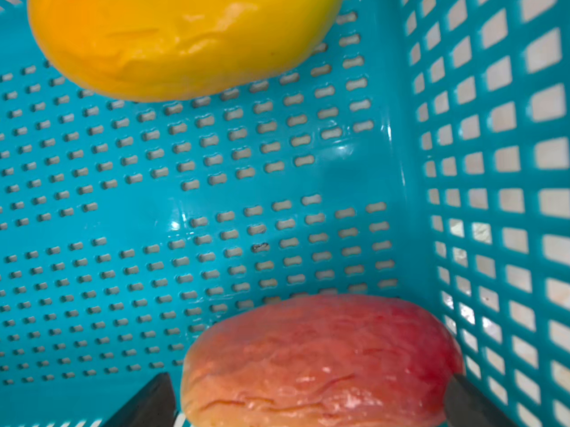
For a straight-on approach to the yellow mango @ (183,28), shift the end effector 0.043 m to the left and 0.097 m up.
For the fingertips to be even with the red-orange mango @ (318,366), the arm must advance 0.012 m.
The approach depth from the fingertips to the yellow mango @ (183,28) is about 0.048 m.
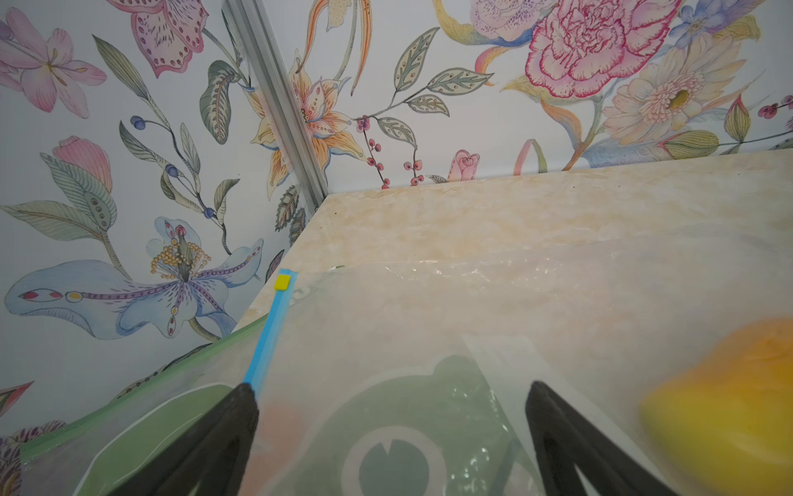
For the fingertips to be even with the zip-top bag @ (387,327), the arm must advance 0.133 m.
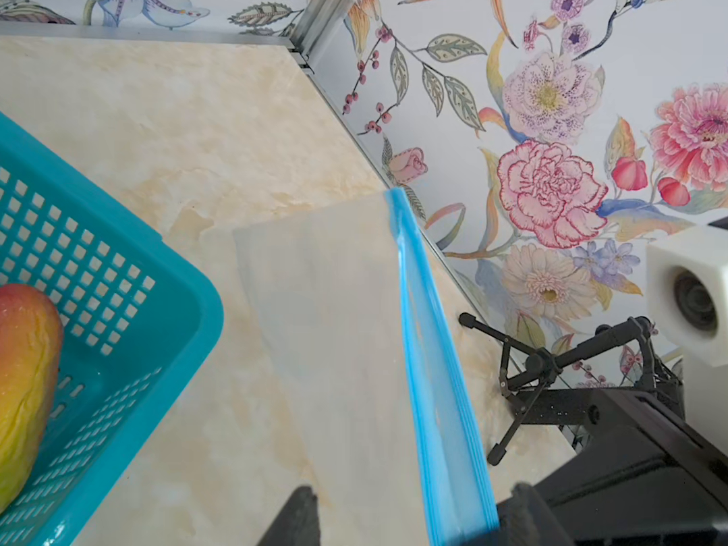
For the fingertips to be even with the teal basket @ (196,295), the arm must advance 0.171 m.
